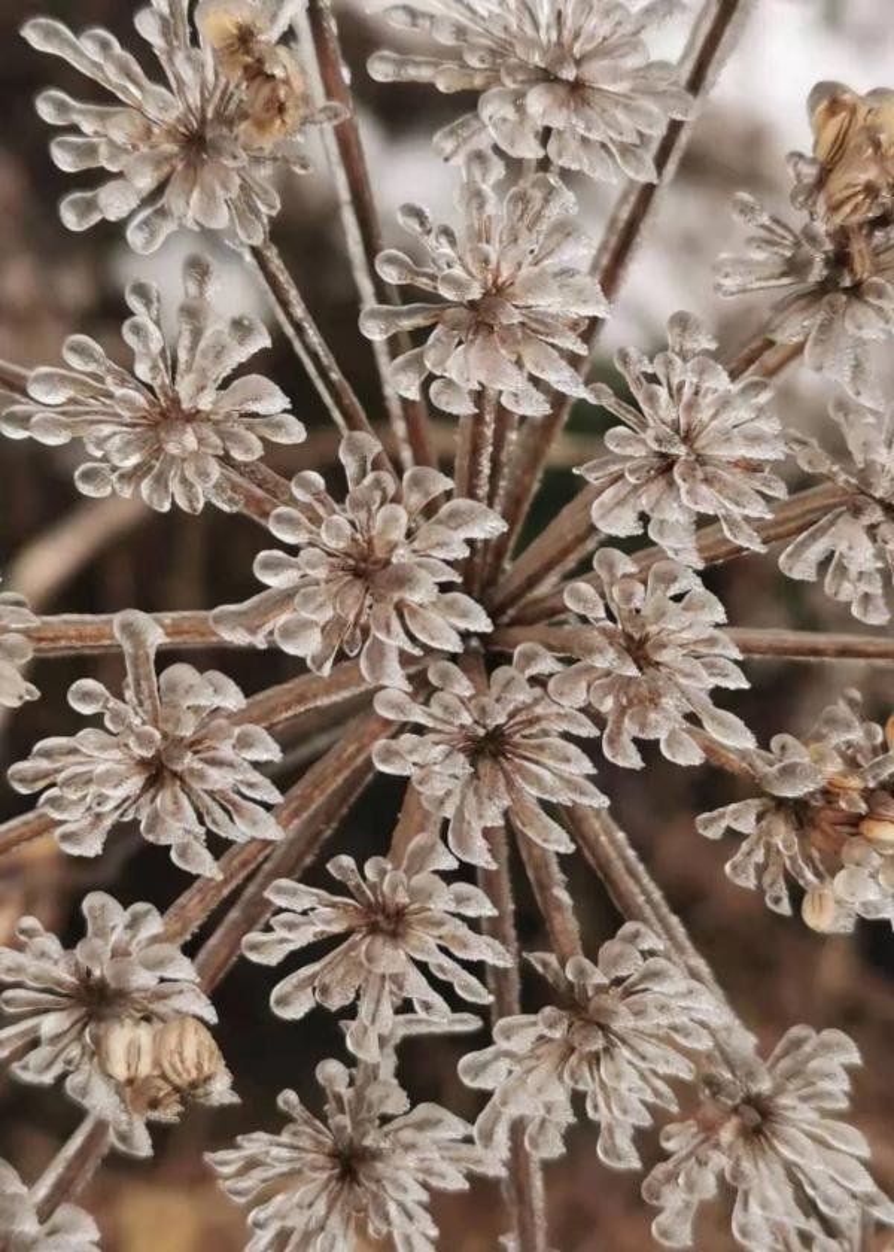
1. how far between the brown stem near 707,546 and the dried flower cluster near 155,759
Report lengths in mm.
62 millimetres.
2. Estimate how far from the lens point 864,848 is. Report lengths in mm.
214 millimetres.
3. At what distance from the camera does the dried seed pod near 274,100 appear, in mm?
204 millimetres.
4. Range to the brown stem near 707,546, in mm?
228 millimetres.
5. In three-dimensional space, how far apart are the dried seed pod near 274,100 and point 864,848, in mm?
92 millimetres.
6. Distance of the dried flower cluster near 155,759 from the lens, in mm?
212 millimetres.
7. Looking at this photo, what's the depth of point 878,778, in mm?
215 millimetres.
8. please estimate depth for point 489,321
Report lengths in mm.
206 millimetres.
